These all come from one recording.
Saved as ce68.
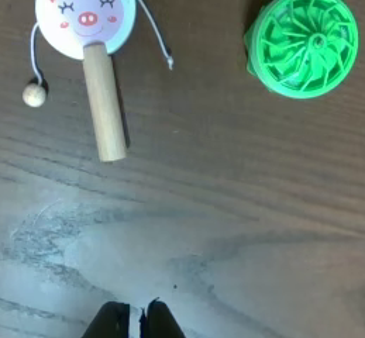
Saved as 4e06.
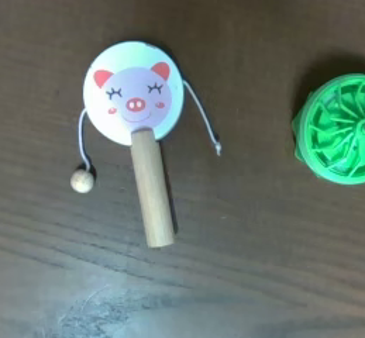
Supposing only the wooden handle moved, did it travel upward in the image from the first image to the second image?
no
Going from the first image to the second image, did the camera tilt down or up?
up
